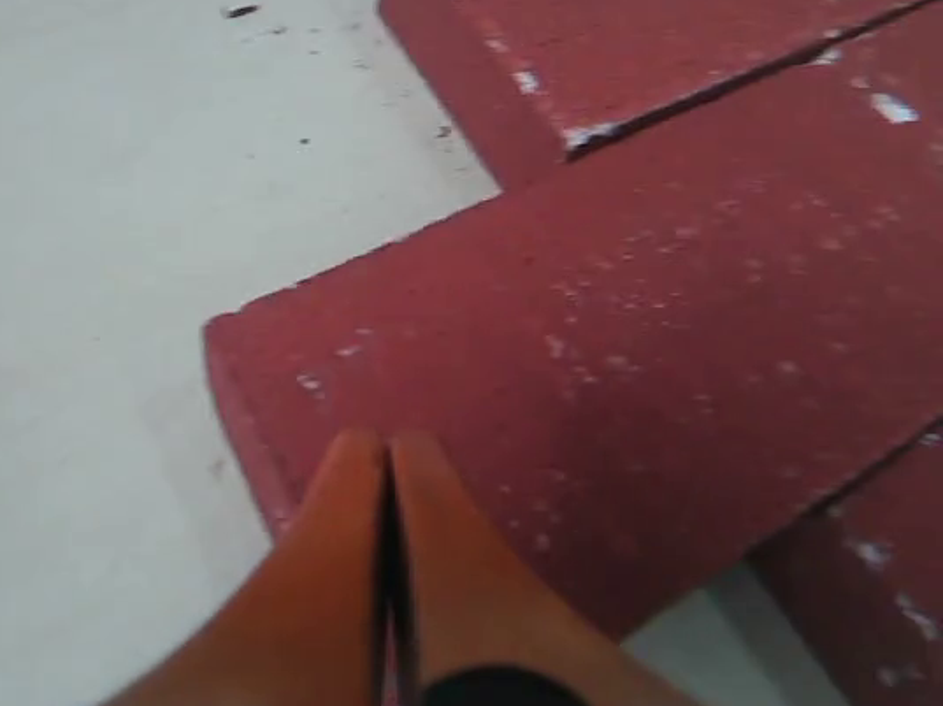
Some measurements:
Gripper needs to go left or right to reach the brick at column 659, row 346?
right
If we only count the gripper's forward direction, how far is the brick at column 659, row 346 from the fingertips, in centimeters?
12.0
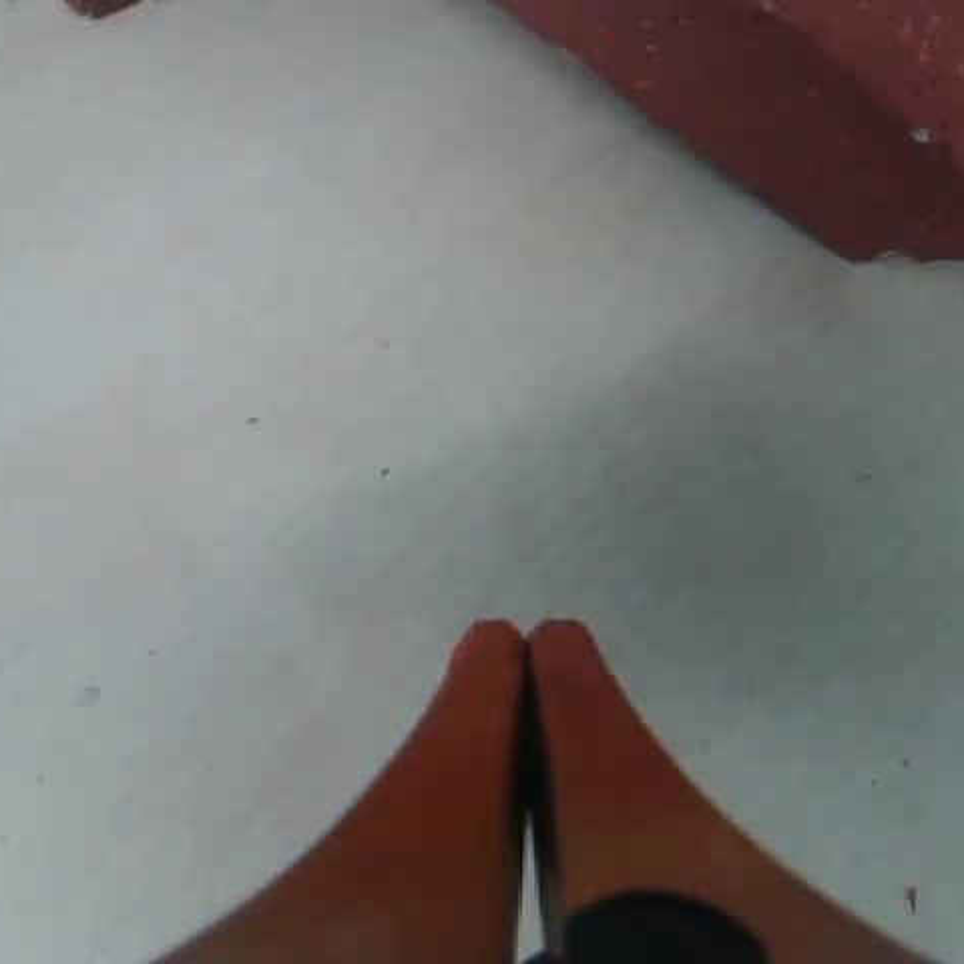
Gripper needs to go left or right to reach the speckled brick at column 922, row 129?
right
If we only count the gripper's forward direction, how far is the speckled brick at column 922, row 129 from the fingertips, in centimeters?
7.1
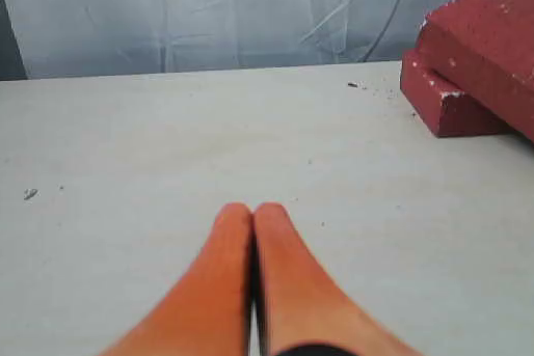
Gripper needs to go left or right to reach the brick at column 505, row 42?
right
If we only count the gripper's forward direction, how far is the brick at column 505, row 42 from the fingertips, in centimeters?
36.5
